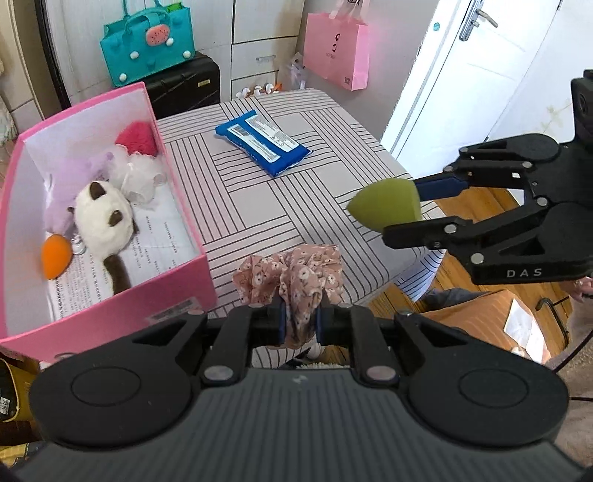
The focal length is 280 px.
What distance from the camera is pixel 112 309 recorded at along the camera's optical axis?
0.510 ft

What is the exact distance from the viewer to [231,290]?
0.28m

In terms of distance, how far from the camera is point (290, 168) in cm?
39.0

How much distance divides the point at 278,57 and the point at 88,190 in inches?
47.68

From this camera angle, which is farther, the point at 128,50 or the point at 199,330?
the point at 128,50

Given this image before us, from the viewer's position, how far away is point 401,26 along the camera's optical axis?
2.171 feet

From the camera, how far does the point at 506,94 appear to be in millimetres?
1030

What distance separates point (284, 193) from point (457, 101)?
3.355ft

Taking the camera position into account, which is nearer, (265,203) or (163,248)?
(163,248)

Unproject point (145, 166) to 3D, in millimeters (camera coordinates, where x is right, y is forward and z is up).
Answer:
(-188, 298, 77)

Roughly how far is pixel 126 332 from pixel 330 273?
0.613ft

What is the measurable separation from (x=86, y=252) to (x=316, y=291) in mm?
294

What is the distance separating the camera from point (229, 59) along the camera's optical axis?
101.4 cm

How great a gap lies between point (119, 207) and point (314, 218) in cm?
23.1

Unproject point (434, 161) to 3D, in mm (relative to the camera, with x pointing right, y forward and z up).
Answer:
(714, 1295, 353)

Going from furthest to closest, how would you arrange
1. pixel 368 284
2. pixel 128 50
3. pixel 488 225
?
1. pixel 128 50
2. pixel 368 284
3. pixel 488 225

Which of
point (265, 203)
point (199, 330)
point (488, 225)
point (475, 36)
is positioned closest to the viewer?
point (199, 330)

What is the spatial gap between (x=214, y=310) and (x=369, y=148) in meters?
0.35

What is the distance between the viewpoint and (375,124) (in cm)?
96.6

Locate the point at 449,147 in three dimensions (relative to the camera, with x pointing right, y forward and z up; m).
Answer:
(0.784, 1.238, 0.423)

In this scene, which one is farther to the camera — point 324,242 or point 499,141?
point 324,242

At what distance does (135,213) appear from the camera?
0.30 m

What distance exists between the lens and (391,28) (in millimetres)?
694
